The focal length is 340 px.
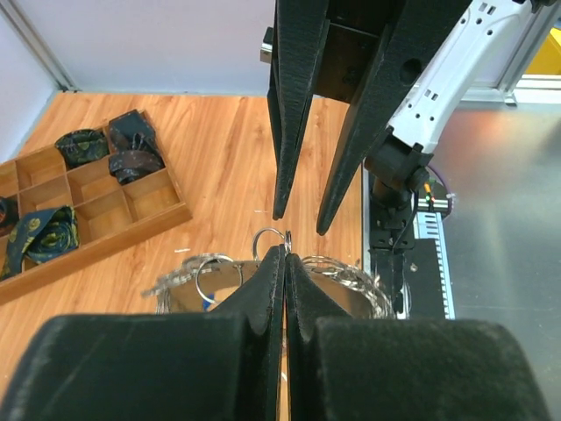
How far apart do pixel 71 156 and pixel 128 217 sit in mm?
155

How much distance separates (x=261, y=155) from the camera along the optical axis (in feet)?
2.179

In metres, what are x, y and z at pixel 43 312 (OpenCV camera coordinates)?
(-0.378, 0.154, 0.528)

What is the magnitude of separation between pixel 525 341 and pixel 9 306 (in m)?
0.772

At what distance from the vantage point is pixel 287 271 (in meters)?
0.115

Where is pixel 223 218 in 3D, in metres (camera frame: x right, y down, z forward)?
(-0.109, 0.009, 0.596)

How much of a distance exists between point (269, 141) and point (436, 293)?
1.335 feet

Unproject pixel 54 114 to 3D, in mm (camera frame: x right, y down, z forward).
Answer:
(-521, -223, 763)

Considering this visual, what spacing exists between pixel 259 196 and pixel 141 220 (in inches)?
7.87

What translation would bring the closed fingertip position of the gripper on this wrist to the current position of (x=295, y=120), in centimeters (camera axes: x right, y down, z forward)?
(0.5, -5.7, -0.6)

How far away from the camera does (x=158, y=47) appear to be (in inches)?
29.16

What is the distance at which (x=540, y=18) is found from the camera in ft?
1.970

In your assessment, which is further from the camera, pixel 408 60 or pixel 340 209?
pixel 340 209

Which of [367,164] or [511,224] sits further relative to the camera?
[511,224]

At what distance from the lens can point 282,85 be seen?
0.138m

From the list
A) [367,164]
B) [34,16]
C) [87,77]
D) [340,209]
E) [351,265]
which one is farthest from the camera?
[87,77]

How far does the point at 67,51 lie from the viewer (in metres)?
0.767

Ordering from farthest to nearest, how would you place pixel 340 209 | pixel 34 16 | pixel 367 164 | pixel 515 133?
1. pixel 34 16
2. pixel 515 133
3. pixel 340 209
4. pixel 367 164

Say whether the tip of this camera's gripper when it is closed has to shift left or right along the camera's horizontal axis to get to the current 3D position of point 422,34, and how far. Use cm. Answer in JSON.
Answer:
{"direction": "right", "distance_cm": 5.0}

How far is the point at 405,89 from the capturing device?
0.134m

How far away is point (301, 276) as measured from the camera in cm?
10.8

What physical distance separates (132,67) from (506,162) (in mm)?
815

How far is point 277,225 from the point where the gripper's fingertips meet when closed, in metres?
0.435

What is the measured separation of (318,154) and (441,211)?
24.2 centimetres

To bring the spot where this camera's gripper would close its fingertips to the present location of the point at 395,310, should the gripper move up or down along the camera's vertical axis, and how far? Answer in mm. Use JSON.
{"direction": "down", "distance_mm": 123}

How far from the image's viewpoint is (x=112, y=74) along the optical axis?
81.2cm
